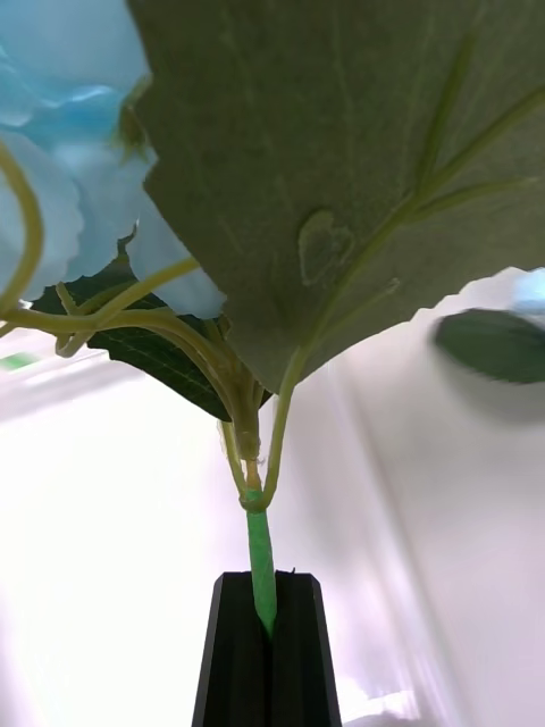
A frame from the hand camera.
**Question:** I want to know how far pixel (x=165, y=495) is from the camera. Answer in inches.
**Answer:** roughly 11.5 inches

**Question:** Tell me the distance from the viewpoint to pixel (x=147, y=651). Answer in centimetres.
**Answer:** roughly 27.7 centimetres

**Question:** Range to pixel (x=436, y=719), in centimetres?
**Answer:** roughly 27.1 centimetres

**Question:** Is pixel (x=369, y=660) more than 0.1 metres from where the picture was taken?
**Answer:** yes

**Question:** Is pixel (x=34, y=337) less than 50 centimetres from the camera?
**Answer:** yes

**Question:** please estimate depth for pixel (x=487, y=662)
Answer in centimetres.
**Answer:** roughly 27.9 centimetres

